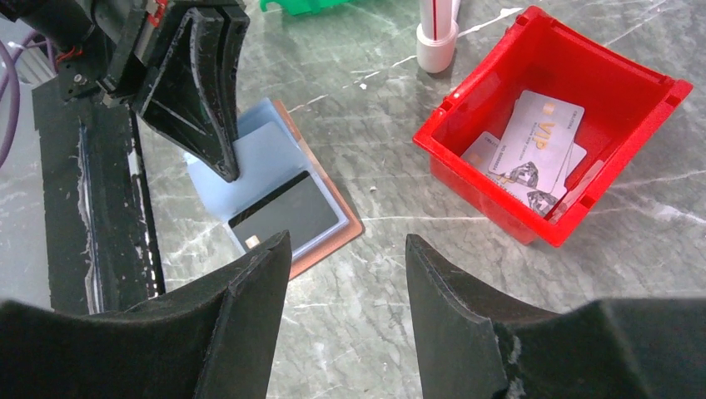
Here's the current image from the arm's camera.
longest extent of the red bin at pixel (x=633, y=100):
16.6 cm
measured depth of the red bin at pixel (x=633, y=100):
29.0 cm
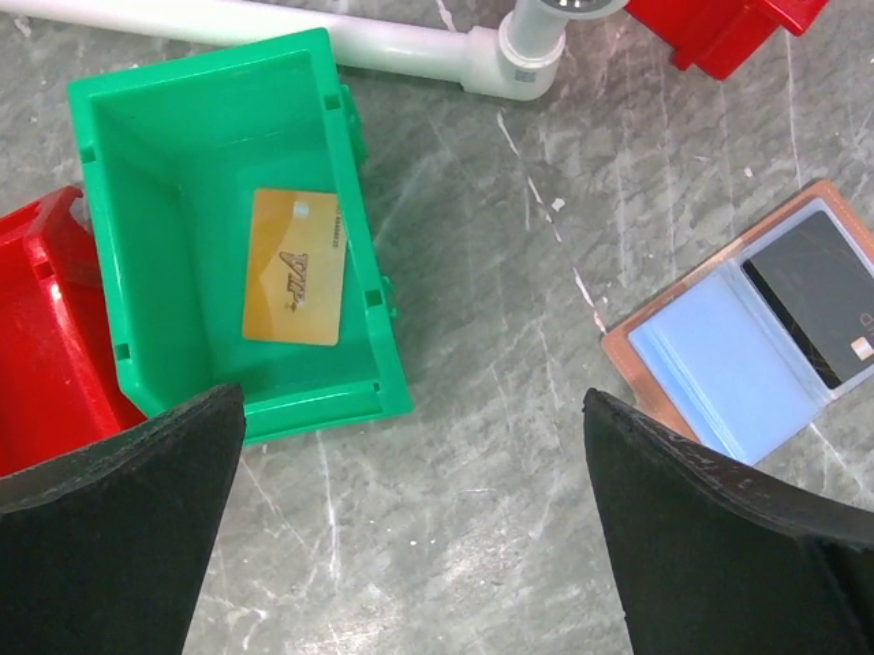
longest extent of the green bin at pixel (x=206, y=62):
18.3 cm
measured depth of the green bin at pixel (x=206, y=62):
25.8 cm
